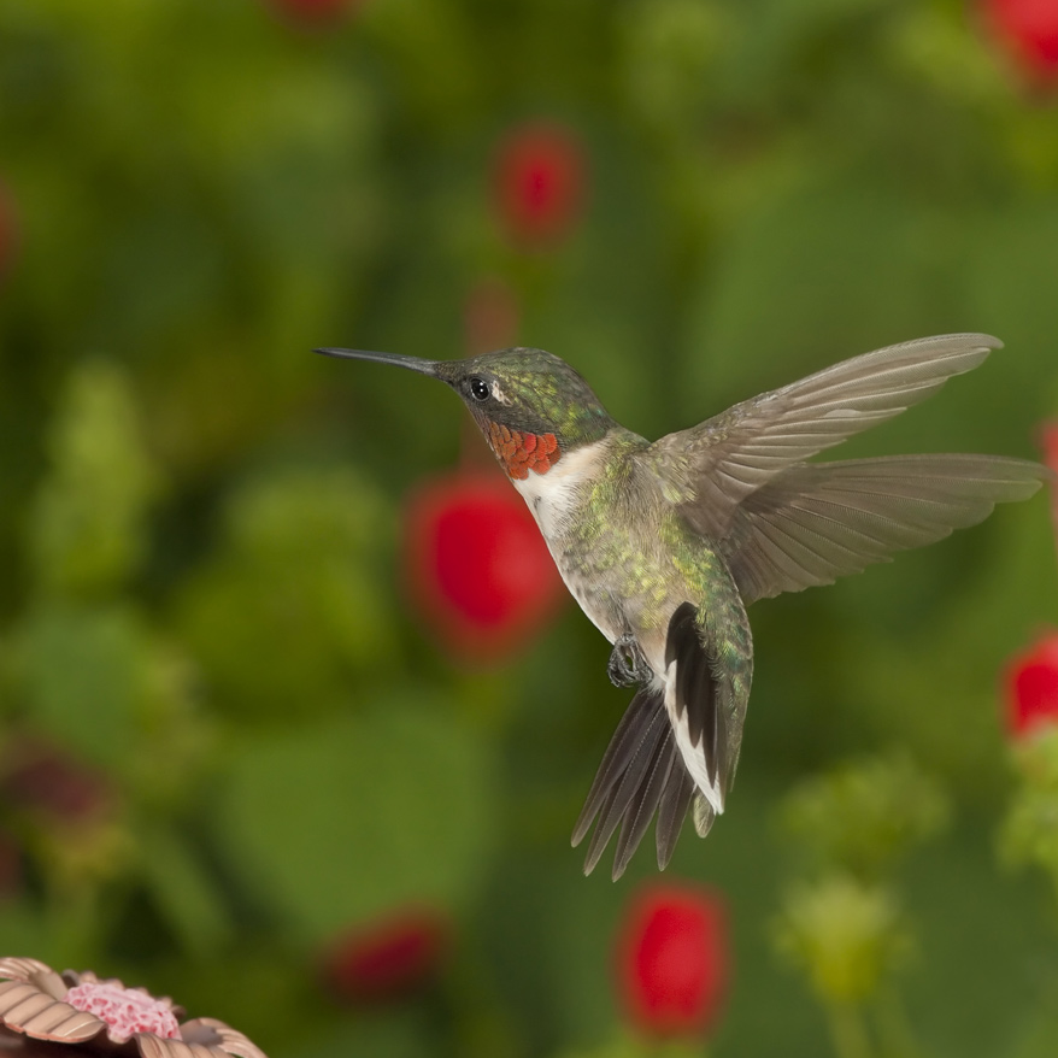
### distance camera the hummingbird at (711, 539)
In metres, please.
0.292 m.

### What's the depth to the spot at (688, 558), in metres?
0.288 m.

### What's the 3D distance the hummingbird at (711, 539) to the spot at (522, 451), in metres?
0.041 m.

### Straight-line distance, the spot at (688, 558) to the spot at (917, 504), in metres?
0.026 m.

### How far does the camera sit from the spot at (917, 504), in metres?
0.285 m.

